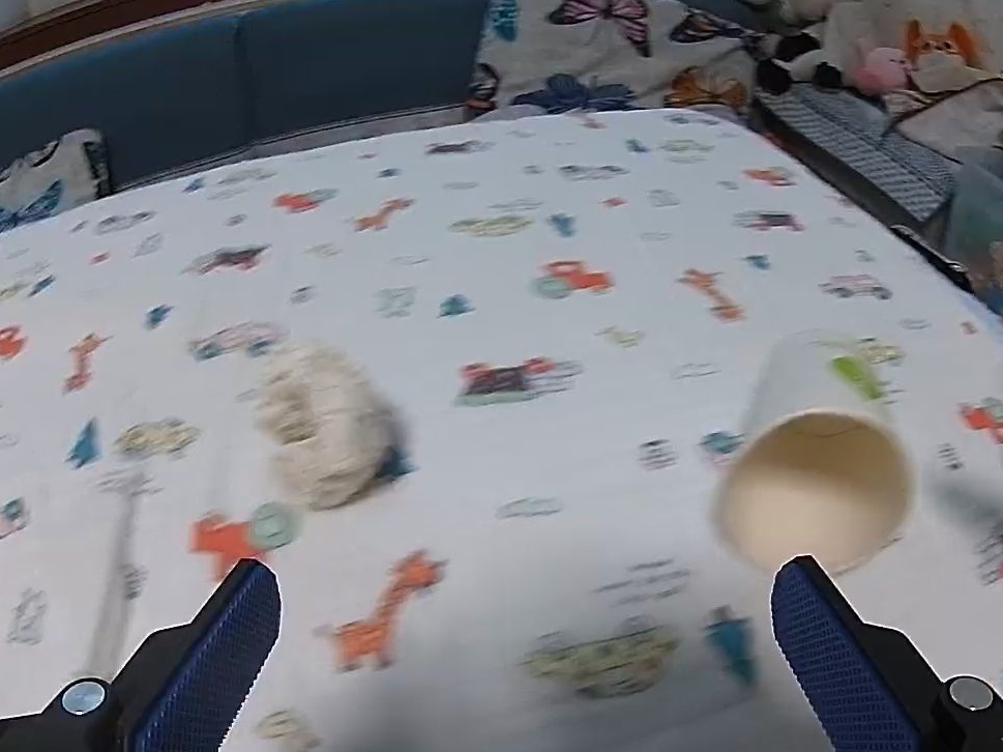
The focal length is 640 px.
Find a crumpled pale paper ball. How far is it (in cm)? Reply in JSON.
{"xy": [327, 430], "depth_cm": 21.7}
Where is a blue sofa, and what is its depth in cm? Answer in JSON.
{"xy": [275, 67], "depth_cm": 104.1}
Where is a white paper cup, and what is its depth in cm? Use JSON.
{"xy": [824, 461], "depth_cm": 22.4}
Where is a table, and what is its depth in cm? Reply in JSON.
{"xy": [524, 202], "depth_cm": 42.7}
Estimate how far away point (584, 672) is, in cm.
19.5
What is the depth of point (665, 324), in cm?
32.9
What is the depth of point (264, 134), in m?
1.10
